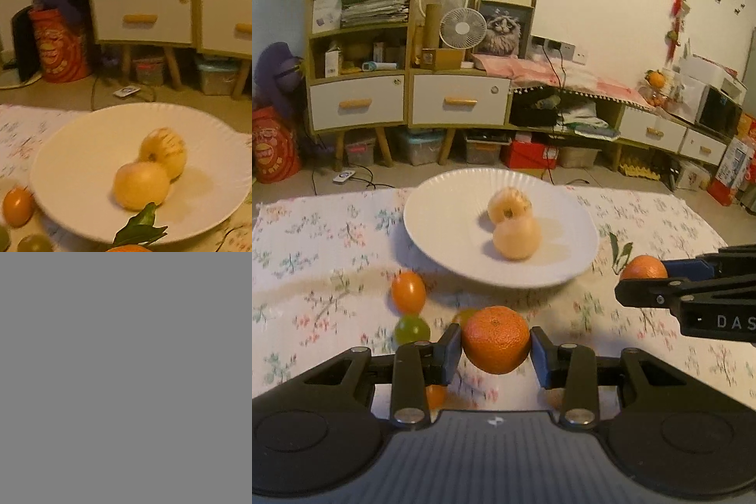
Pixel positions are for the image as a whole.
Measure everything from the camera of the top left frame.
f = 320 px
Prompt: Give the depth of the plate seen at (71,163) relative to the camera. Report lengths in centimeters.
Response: 33.1

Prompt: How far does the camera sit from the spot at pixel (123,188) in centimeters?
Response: 27.3

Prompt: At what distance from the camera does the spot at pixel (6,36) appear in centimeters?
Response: 173.2

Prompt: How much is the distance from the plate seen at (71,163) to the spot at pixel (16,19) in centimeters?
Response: 114.4

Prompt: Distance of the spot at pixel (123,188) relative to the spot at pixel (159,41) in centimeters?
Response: 93.4

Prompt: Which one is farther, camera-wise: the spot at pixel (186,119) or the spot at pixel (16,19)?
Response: spot at pixel (16,19)

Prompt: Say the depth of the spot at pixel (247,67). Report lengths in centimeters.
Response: 107.5

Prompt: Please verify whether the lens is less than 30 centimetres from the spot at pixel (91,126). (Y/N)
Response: N

